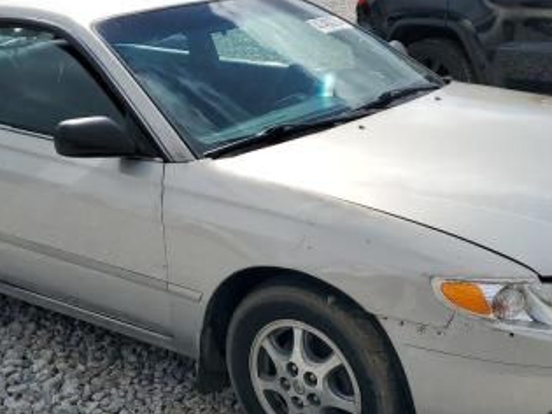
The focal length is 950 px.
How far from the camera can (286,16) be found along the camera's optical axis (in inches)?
163

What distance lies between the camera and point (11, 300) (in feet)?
15.5

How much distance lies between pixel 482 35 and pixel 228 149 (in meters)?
4.15

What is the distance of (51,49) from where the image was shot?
12.2 ft

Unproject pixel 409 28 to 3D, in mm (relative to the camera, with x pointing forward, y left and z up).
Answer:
(7329, -1023, 1365)

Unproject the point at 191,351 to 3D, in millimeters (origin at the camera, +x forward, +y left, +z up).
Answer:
(3327, 297, -510)

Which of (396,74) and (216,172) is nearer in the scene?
(216,172)

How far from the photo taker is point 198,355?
3278mm

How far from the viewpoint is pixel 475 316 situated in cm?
260

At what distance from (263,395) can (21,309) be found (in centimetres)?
189

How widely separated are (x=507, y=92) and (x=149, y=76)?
5.33 ft

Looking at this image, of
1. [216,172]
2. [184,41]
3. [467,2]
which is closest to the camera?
[216,172]

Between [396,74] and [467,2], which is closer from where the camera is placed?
[396,74]

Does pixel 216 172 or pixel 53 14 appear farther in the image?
pixel 53 14

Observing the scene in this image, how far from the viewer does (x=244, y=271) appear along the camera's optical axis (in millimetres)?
3061

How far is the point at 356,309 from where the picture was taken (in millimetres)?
2832

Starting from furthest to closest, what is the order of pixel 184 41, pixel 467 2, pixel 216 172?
pixel 467 2 > pixel 184 41 > pixel 216 172

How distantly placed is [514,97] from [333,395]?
5.51 feet

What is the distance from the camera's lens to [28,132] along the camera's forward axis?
3711 millimetres

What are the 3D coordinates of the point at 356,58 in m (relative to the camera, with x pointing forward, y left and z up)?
(4.04, -0.34, 0.63)

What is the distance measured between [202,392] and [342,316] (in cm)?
82

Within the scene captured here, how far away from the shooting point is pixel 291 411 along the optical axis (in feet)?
10.2

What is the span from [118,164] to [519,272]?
149 centimetres
